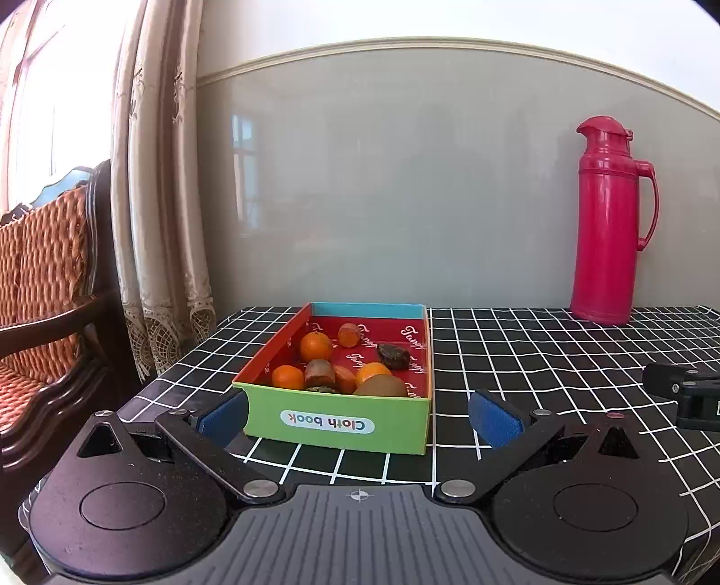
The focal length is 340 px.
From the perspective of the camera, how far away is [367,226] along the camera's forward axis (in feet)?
2.089

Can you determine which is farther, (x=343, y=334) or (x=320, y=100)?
(x=320, y=100)

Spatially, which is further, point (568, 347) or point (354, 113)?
point (354, 113)

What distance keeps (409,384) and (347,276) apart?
1.146 ft

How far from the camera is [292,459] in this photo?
25.7 cm

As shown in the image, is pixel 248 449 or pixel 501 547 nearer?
pixel 501 547

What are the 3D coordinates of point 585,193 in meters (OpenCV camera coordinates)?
(0.407, -0.211, 0.482)

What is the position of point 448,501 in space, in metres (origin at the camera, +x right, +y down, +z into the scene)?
(0.018, 0.038, 0.057)

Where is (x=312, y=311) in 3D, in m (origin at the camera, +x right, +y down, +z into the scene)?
(-0.069, 0.001, 0.483)

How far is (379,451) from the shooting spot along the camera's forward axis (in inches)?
10.32

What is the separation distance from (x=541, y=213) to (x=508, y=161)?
0.119 m

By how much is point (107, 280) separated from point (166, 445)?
76.3cm

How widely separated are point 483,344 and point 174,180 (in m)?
0.652

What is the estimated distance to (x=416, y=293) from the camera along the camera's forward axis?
65.9 cm

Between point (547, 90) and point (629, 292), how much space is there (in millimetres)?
426

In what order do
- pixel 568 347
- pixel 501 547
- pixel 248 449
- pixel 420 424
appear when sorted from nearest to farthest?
pixel 501 547
pixel 420 424
pixel 248 449
pixel 568 347

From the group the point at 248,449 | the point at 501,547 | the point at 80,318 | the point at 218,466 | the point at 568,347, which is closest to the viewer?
the point at 501,547

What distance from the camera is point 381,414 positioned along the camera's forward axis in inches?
9.68

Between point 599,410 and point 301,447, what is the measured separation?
304 millimetres

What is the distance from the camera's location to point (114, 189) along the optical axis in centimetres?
50.9

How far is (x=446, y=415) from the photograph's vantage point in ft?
1.022

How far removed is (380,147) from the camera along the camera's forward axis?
0.587m

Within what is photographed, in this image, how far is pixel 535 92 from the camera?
49.5 cm
